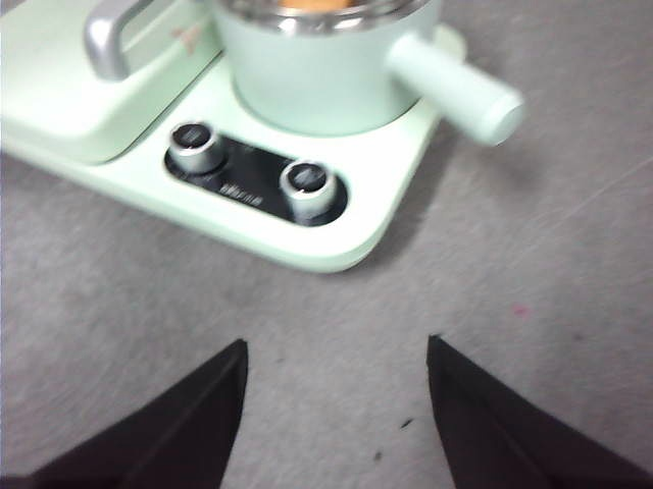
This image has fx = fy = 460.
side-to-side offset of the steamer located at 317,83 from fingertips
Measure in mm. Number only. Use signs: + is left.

+11

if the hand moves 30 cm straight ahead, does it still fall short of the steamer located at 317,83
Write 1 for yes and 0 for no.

0

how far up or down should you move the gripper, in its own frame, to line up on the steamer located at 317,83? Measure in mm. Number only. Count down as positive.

-61

